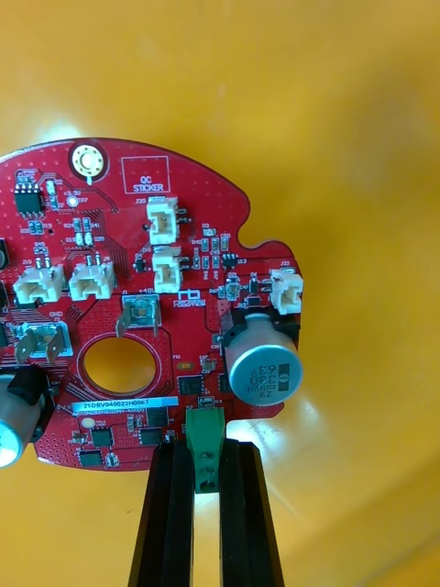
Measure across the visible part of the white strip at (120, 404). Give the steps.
True span ≈ 3.0 cm
Edge pixels: (71, 409), (178, 400)
Span in pixels = sqrt((178 - 71)^2 + (409 - 400)^2) = 107 px
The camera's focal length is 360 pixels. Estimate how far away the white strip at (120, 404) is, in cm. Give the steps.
Distance from the camera = focal length * true span / span in pixels = 360 * 3.0 / 107 = 10.1 cm
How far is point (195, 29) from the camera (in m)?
0.098
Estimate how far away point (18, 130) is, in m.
0.103
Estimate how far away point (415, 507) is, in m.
0.149
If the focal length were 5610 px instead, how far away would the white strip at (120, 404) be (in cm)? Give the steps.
Distance from the camera = focal length * true span / span in pixels = 5610 * 3.0 / 107 = 157.3 cm
